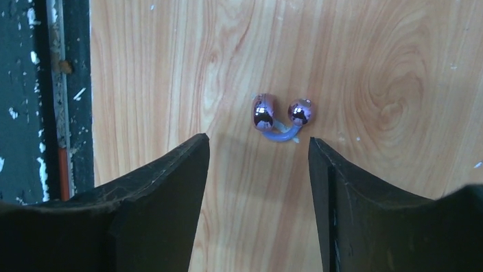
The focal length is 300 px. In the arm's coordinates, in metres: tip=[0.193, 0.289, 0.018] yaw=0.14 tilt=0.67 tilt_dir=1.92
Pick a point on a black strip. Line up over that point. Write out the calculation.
Black strip: pixel (22, 82)
Spot straight below the gripper: (261, 138)
Offset right in the image ≈ -0.153 m
Offset up in the image ≈ 0.027 m
Image right, in the arm's axes = (cos(yaw), sin(yaw)) = (cos(0.14), sin(0.14)) = (0.990, 0.140)
Image up, in the arm's axes = (-sin(yaw), cos(yaw)) = (-0.140, 0.990)
Move = offset right × image right + offset up × image up = -0.153 × (0.990, 0.140) + 0.027 × (-0.140, 0.990) = (-0.155, 0.005) m
Goal = tip + move = (0.193, 0.289) + (-0.155, 0.005) = (0.038, 0.294) m
Length of the move = √((-0.155)² + 0.005²) = 0.155 m
Already lined up (within 0.02 m)? 0.155 ≥ 0.02, so no
